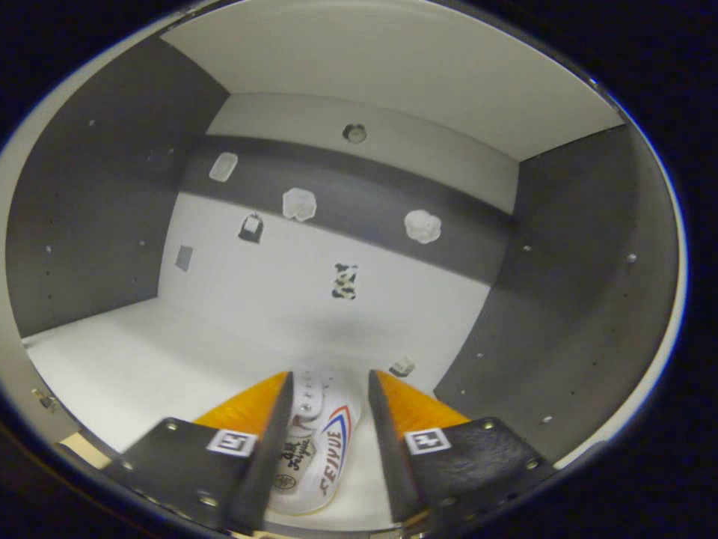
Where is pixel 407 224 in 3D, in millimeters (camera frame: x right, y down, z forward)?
(61, -63, 288)

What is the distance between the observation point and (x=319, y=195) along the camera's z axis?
0.924ft

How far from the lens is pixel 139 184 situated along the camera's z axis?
0.18 meters

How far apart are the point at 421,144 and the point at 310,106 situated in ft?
0.55

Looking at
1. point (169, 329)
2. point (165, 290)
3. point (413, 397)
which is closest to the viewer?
point (413, 397)

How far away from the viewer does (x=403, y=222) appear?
11.31 inches

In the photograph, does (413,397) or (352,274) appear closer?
(413,397)

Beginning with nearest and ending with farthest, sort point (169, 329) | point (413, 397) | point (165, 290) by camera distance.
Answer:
point (413, 397) → point (169, 329) → point (165, 290)

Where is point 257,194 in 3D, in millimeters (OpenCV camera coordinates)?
(-130, -113, 279)

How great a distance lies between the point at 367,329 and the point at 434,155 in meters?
0.28

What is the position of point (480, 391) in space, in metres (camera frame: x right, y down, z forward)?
(0.147, 0.157, 0.220)

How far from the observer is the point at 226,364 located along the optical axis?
242 mm

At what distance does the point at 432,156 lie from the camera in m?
0.28

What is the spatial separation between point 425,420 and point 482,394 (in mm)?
192

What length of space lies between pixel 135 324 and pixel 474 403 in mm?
452

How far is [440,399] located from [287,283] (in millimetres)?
289

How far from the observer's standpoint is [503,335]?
232 mm

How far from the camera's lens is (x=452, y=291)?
298mm

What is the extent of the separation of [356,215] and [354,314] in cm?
13.9

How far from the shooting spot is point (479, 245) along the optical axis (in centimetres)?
29.1

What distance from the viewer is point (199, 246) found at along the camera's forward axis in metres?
0.29

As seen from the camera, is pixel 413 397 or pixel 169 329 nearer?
pixel 413 397
